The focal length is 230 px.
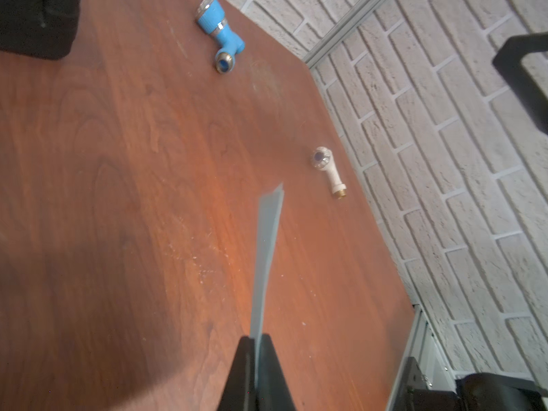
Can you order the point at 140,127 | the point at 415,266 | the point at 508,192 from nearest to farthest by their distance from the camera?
1. the point at 140,127
2. the point at 508,192
3. the point at 415,266

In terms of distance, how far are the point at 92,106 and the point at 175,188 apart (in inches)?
3.35

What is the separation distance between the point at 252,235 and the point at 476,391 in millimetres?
352

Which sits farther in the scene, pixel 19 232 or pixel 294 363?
pixel 294 363

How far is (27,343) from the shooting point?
0.342 ft

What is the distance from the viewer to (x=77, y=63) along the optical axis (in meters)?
0.176

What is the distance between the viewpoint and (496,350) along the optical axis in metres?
0.541

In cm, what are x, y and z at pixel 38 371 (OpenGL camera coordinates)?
(-11.7, -7.7, -10.4)

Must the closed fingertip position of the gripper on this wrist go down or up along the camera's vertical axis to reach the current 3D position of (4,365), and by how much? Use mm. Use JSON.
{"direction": "down", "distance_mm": 18}

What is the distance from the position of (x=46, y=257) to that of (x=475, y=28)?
774mm

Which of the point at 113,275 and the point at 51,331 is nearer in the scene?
the point at 51,331

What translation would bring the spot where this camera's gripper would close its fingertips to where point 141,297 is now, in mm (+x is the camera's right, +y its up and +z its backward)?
(-83, -7, -56)

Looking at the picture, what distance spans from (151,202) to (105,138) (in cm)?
5.7

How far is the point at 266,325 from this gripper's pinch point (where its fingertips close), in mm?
140

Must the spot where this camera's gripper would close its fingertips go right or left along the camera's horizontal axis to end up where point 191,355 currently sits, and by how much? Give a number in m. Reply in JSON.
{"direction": "left", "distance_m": 0.053}

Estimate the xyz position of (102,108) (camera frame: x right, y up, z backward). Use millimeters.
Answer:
(-139, 73, -177)

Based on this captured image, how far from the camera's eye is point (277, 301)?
0.802ft

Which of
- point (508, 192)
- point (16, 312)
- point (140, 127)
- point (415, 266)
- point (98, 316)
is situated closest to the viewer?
point (16, 312)

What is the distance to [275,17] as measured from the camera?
1.849 ft

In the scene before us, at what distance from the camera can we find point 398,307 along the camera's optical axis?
1.667 feet

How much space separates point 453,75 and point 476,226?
1.036ft

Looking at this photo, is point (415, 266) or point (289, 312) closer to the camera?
point (289, 312)

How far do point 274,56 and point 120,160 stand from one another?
45.3cm

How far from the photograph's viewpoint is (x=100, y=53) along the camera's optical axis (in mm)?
194

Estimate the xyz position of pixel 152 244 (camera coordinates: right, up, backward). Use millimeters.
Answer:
(-93, -28, -168)

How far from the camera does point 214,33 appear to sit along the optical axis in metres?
0.332

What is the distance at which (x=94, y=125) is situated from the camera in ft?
0.551
